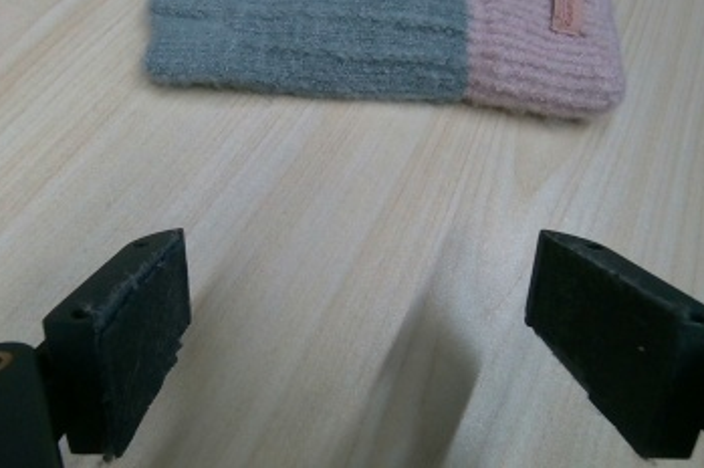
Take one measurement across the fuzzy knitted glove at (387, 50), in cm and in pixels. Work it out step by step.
Real span ≈ 15.1 cm
Opposite edges: (148, 50), (618, 50)
Span in pixels = 618 - 148 = 470 px
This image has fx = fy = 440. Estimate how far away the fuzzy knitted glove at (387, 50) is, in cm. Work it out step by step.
Distance from the camera = focal length · real span / span in pixels = 440 · 15.1 / 470 = 14.1 cm
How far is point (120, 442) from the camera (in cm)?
6.6
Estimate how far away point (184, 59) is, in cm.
13.2
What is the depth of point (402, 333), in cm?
11.5
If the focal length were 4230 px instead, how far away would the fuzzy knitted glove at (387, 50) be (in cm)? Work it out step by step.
Distance from the camera = focal length · real span / span in pixels = 4230 · 15.1 / 470 = 135.9 cm
